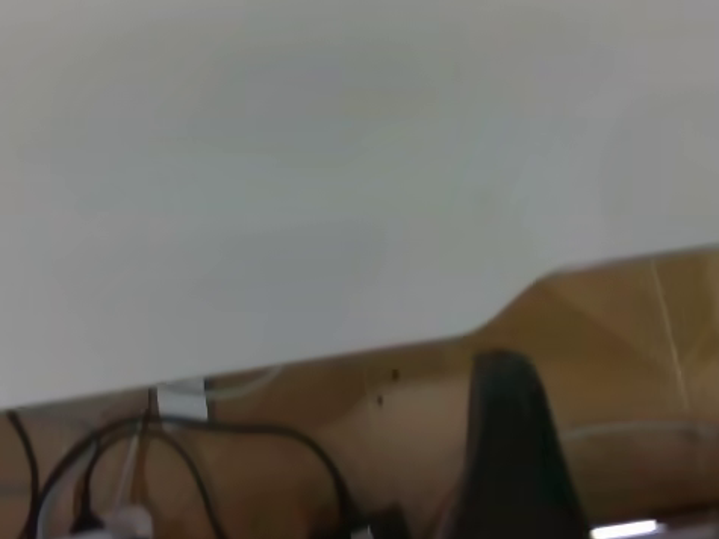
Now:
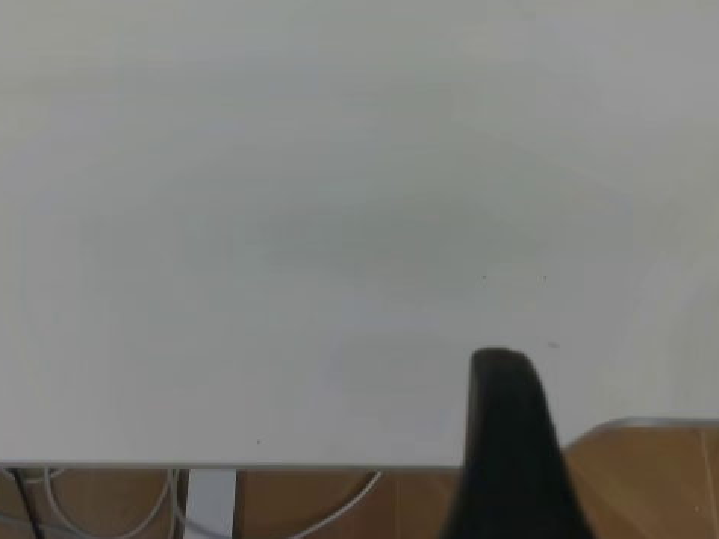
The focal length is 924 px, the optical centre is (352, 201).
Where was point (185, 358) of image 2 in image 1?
[109, 279]
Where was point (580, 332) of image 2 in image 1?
[512, 185]
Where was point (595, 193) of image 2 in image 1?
[512, 33]
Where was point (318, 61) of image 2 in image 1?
out of view
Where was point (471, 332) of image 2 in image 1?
[402, 204]
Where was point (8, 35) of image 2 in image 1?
out of view
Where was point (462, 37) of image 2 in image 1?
out of view
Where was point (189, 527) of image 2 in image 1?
[162, 384]
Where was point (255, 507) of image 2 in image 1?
hidden
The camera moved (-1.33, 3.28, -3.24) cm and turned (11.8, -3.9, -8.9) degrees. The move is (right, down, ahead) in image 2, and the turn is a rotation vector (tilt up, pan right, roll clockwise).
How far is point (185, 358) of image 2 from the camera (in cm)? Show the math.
In image 1: (109, 279)
Lens distortion: small
Corrected for the turn = (109, 279) rotated by (-11.8, 3.9, 8.9) degrees = (144, 438)
Parallax in y = 438 - 358 = 80 px
Pixels from centre = 438 - 201 = 237 px
Depth = (focal length * move down - pixels from centre * move ahead) / parallax = (924 * 3.28 - 237 * (-3.24)) / 80 = (3030.72 - (-767.88)) / 80 = 3798.6 / 80 = 47.5 cm
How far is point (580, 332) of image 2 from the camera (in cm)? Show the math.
In image 1: (512, 185)
Lens distortion: small
Corrected for the turn = (512, 185) rotated by (-11.8, 3.9, 8.9) degrees = (567, 409)
Parallax in y = 409 - 332 = 77 px
Pixels from centre = 409 - 201 = 208 px
Depth = (focal length * move down - pixels from centre * move ahead) / parallax = (924 * 3.28 - 208 * (-3.24)) / 77 = (3030.72 - (-673.92)) / 77 = 3704.64 / 77 = 48.1 cm
